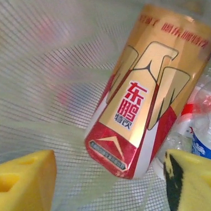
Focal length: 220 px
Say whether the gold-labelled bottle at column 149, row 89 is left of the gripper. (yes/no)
no
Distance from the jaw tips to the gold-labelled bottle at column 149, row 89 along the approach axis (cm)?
~7.4 cm
